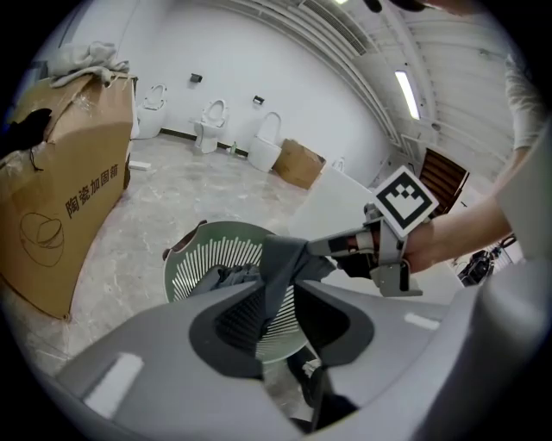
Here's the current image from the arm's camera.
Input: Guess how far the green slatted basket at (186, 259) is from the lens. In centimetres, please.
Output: 27.6
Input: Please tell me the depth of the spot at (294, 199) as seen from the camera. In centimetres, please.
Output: 162.8
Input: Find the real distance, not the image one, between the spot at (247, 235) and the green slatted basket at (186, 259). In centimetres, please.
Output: 18.5
